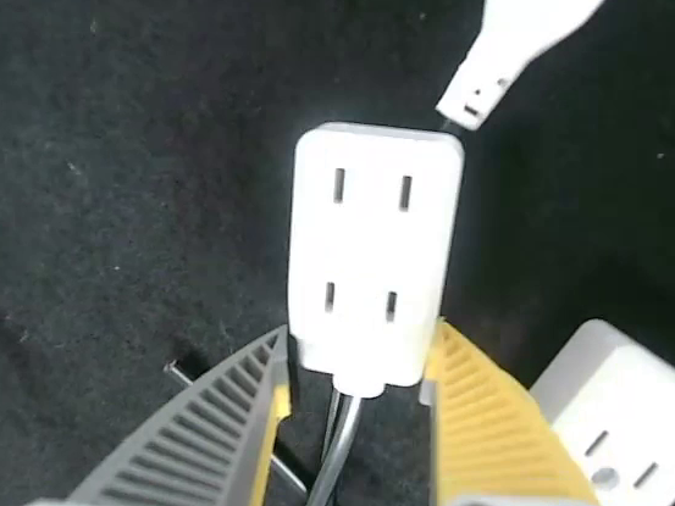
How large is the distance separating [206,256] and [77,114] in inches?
1.72

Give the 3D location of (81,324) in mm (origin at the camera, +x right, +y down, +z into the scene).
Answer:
(-66, 19, 142)

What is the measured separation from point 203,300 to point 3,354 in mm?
60

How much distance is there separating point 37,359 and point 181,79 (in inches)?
3.32

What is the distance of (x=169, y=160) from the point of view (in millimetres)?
127

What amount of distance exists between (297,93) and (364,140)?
2.6 cm

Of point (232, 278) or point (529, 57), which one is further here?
point (232, 278)

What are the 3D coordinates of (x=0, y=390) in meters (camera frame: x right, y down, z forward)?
(-0.093, 0.038, 0.152)

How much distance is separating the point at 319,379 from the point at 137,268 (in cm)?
5.2

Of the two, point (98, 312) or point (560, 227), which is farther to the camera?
point (98, 312)

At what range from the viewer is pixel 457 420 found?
3.79 inches

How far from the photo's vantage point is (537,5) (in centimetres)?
10.8

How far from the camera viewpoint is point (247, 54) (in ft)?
0.390

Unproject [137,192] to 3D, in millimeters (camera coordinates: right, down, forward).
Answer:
(-47, -14, 131)

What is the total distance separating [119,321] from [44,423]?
41mm

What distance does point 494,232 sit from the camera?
4.79 inches

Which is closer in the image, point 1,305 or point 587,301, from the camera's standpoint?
point 587,301

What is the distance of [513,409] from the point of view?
0.098 metres

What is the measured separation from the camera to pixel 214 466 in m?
0.086

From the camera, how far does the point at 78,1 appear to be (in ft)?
0.396

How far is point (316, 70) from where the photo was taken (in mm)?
118
